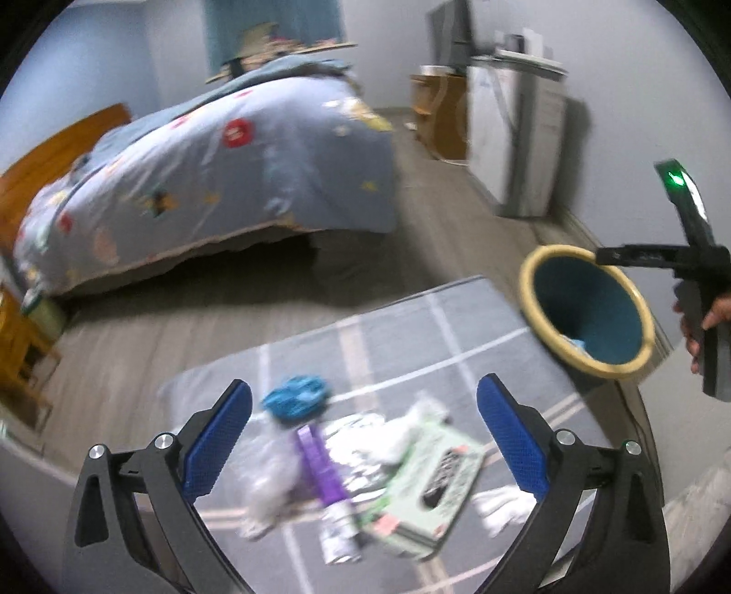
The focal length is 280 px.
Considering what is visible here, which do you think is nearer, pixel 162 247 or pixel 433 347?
pixel 433 347

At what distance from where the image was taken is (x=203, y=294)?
0.82 m

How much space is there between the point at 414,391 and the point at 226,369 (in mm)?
255

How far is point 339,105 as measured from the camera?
1.665ft

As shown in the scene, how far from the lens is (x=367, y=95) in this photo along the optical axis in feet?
7.93

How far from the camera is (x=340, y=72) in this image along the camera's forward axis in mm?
774

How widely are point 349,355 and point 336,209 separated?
373 mm

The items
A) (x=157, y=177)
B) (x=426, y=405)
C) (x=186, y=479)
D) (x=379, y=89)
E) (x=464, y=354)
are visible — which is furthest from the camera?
(x=379, y=89)

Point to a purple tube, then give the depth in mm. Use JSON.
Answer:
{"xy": [320, 466], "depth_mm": 240}

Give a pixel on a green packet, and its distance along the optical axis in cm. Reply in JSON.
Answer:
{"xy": [430, 485], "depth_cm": 21.8}

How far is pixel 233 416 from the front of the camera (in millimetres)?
91

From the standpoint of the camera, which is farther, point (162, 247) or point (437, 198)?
point (437, 198)

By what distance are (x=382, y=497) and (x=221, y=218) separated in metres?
0.68

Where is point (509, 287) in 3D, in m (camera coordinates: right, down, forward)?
(0.399, -0.040, 0.711)

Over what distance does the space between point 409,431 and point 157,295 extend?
3.371 ft

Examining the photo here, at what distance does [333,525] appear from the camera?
0.21 meters

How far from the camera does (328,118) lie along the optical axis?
1.653 ft

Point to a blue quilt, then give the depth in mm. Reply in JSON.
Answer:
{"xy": [219, 174], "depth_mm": 557}

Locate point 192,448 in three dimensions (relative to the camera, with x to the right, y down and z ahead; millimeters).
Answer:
(-52, 44, 64)

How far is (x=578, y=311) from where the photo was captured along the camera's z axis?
1.501 ft
